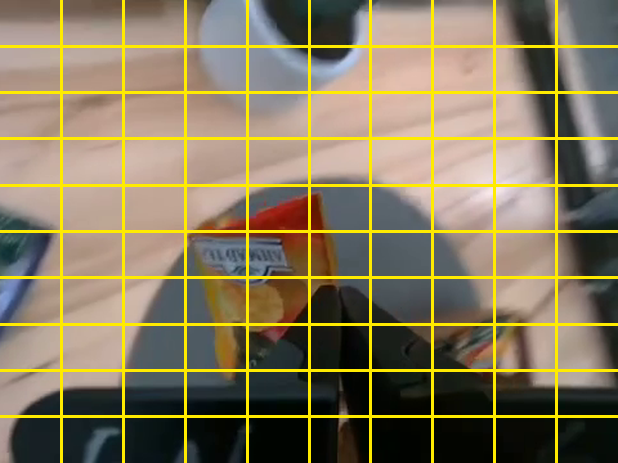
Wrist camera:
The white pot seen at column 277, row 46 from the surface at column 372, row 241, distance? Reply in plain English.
Straight-line distance, the white pot seen at column 277, row 46 to the surface at column 372, row 241: 18.4 centimetres.
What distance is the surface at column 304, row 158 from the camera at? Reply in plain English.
The picture puts the surface at column 304, row 158 at a depth of 33.7 centimetres.
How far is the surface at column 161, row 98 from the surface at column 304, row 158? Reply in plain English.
The distance separating the surface at column 161, row 98 and the surface at column 304, row 158 is roughly 11.7 centimetres.
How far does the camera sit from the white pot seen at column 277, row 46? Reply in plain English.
The white pot seen at column 277, row 46 has a depth from the camera of 24.3 centimetres.
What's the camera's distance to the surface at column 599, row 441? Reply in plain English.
The distance between the lens and the surface at column 599, row 441 is 3.6 centimetres.
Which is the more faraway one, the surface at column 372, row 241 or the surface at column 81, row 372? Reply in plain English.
Of the surface at column 372, row 241 and the surface at column 81, row 372, the one with the larger depth is the surface at column 372, row 241.
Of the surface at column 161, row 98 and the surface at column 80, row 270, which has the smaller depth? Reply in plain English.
Of the surface at column 161, row 98 and the surface at column 80, row 270, nearest the camera position is the surface at column 80, row 270.
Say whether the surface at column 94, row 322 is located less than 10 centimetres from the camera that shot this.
No
